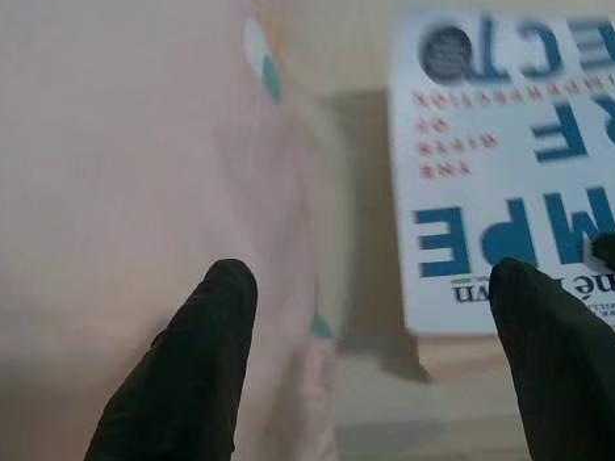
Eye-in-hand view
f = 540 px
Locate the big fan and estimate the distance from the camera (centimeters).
no big fan in this image
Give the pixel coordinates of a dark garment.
dark garment not visible
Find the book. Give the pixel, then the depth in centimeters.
x=523, y=166, 27.4 centimetres
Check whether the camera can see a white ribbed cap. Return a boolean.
false
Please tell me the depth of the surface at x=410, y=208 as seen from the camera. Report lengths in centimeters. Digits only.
27.7
